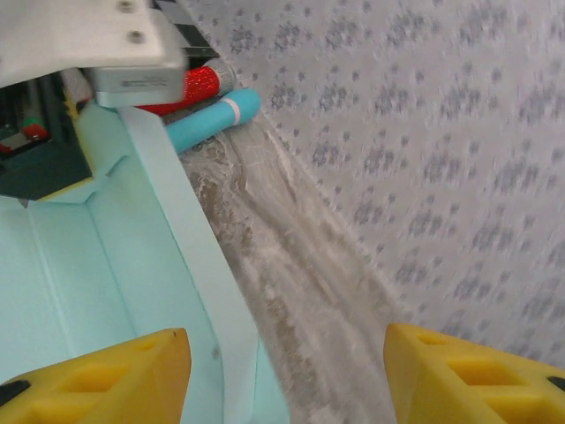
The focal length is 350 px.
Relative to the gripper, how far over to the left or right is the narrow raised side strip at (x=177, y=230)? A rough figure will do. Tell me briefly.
6 cm to the left to line up with the narrow raised side strip at (x=177, y=230).
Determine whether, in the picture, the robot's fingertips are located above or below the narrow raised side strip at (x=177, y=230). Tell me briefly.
The robot's fingertips appear below the narrow raised side strip at (x=177, y=230) in the picture.
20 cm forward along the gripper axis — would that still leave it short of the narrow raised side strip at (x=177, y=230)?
no
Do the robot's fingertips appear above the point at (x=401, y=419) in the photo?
Yes.
